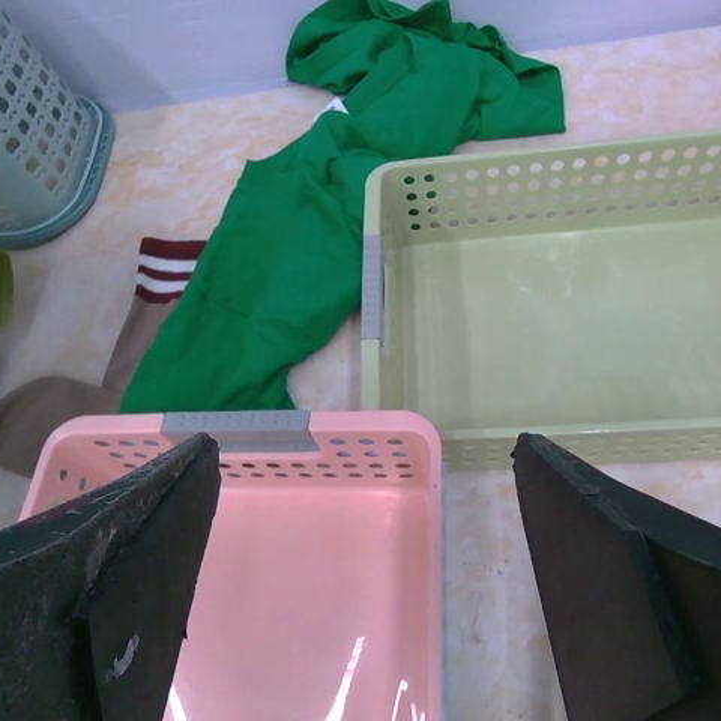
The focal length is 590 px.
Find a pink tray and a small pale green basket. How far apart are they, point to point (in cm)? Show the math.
Pink tray: pixel (316, 619), depth ~ 33.0 cm
Small pale green basket: pixel (627, 301), depth ~ 42.5 cm
Offset in the image plane ~ 28.6 cm
Depth offset = 42.5 - 33.0 = 9.5 cm
Distance = sqrt(offset in the image plane**2 + depth offset**2) = sqrt(28.6**2 + 9.5**2) = 30.1 cm
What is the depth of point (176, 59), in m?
0.593
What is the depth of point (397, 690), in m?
0.315
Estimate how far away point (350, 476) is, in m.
0.340
